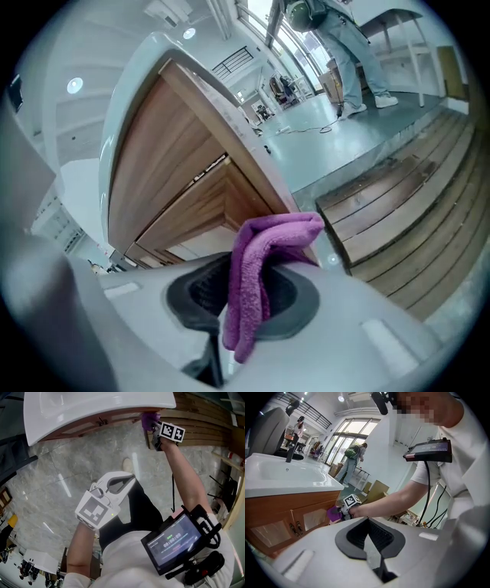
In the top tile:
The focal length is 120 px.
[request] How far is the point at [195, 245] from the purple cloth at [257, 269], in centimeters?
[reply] 12.0
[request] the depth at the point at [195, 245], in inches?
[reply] 6.5
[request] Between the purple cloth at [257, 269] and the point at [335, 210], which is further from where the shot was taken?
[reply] point at [335, 210]
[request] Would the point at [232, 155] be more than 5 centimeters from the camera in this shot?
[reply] yes
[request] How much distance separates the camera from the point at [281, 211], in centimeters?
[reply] 10.6
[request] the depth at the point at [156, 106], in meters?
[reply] 0.063
